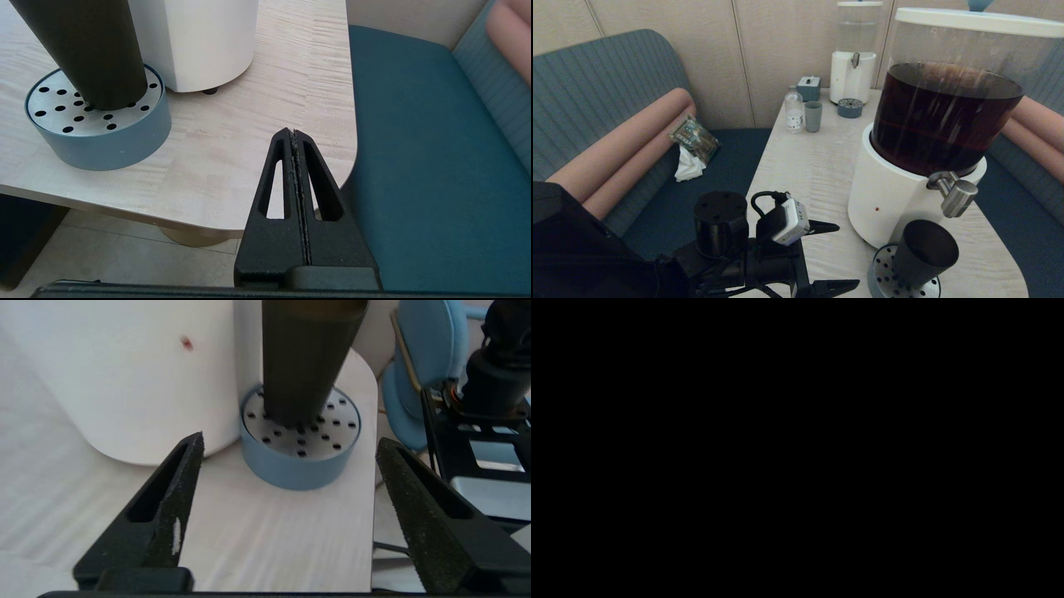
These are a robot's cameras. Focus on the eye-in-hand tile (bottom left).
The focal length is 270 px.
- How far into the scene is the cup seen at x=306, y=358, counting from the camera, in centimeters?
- 20.1 cm
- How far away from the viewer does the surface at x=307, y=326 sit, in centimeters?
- 17.8 cm
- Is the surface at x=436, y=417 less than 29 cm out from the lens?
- no
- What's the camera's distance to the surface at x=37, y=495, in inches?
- 11.0 in
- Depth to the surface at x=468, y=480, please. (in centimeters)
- 33.9 cm
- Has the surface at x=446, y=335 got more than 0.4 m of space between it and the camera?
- yes
